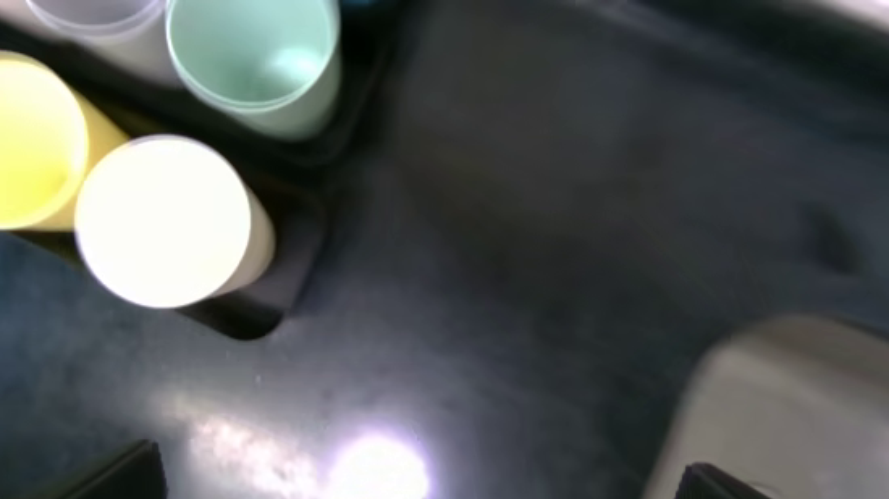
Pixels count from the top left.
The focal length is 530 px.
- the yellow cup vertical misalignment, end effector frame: 0.022 m up
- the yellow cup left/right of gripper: left
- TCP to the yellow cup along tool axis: 0.178 m
